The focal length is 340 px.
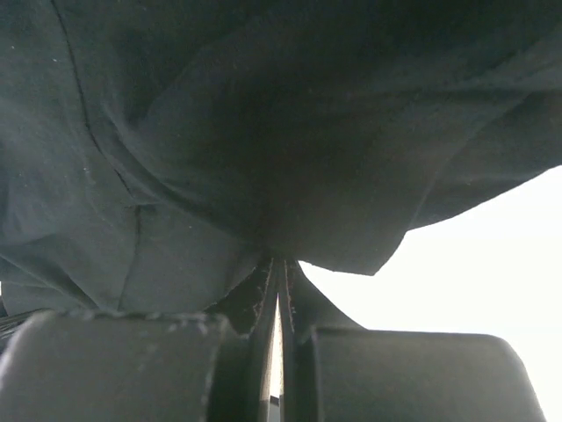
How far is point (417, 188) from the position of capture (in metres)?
0.113

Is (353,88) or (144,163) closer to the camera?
(353,88)

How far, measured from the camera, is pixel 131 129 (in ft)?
0.403

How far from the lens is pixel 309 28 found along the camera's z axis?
0.292 ft

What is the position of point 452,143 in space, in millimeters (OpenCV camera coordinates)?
(51, -21, 101)

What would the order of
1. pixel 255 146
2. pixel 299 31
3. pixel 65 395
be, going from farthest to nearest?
pixel 255 146
pixel 299 31
pixel 65 395

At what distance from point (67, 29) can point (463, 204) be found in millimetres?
142

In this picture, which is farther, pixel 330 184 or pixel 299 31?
pixel 330 184

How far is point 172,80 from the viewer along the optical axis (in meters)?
0.110

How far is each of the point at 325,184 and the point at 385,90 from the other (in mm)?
37

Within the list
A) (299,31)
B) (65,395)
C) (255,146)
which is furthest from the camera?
(255,146)

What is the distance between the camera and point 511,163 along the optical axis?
0.102 metres

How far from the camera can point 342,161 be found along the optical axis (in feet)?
0.372

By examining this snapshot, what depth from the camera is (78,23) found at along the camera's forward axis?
0.106 m

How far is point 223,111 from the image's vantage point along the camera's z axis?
0.109 metres

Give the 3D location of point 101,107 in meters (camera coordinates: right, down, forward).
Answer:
(-0.067, -0.040, 0.126)

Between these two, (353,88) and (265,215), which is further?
(265,215)

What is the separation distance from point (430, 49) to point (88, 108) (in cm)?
11.8

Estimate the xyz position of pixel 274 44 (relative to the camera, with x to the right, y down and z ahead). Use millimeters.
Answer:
(-2, -47, 93)

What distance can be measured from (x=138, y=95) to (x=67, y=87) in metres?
0.028

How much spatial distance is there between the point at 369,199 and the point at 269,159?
0.037 m

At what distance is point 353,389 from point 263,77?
0.090 metres

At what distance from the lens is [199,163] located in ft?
0.400
